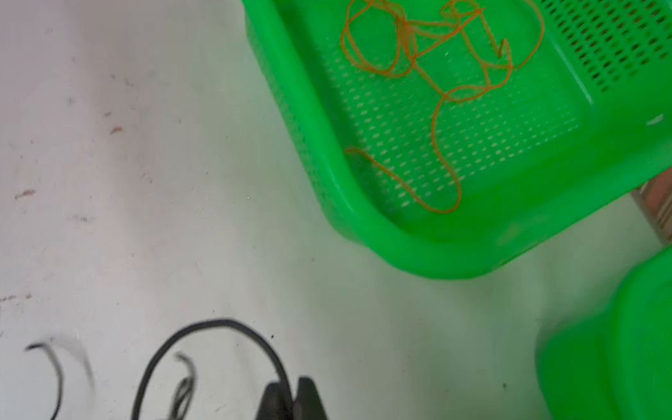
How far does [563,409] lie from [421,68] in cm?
25.0

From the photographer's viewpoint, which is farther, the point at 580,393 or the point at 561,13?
the point at 561,13

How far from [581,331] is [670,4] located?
27.5cm

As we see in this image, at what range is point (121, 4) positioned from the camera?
0.289 m

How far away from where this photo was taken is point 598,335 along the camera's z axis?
0.910 ft

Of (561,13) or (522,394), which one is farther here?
(561,13)

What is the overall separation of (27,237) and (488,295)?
30.9 centimetres

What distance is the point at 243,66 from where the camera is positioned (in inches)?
12.36

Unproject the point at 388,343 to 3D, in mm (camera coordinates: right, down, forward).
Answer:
(32, 80, 299)

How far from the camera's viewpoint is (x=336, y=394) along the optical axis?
277 mm

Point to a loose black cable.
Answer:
(219, 323)

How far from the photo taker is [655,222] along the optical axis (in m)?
0.458

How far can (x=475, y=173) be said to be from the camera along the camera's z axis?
362 millimetres

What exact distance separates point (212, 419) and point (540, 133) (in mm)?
344

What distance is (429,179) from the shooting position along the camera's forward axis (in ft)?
1.128

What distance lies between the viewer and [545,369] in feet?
1.066

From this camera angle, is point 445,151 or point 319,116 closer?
point 319,116

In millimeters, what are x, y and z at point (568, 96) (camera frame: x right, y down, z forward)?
(219, -104, 431)
